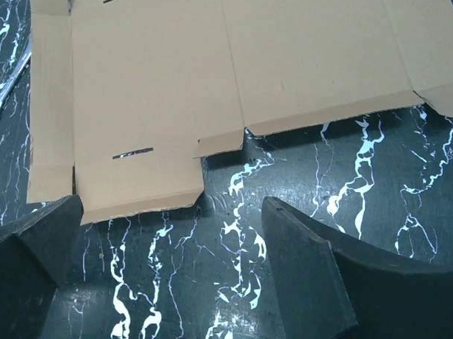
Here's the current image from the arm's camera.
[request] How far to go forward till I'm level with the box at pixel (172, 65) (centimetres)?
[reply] 30.4 cm
